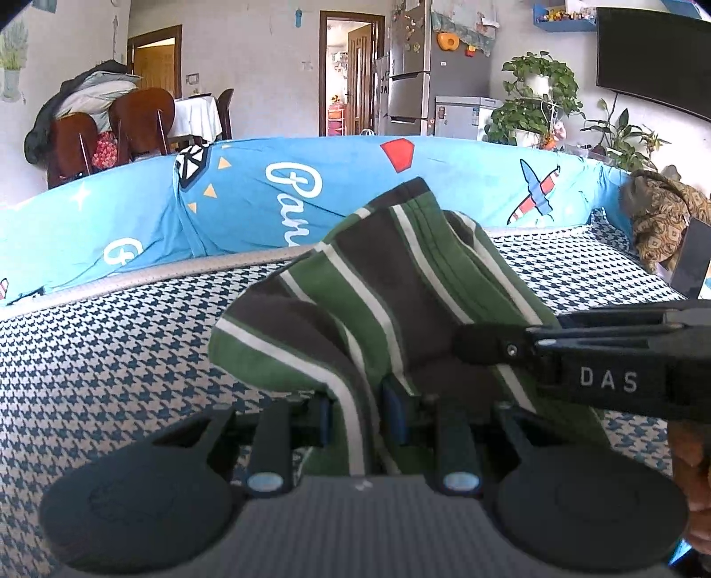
(1) How far from the camera would you say the point at [215, 181] is?
Solution: It's about 42.9 cm away.
(2) Going by depth from the camera, is the point at [609, 348] the nearer one relative to the point at [549, 134]?
Solution: yes
(3) In terms of distance to the camera, which is greater: the point at [188, 266] or the point at [277, 295]?
Solution: The point at [188, 266] is the more distant one.
(4) i need the depth for the point at [317, 119]
Solution: 355.5 cm or so.
(5) Let me know the depth of the point at [410, 78].
Solution: Maybe 198.2 cm.
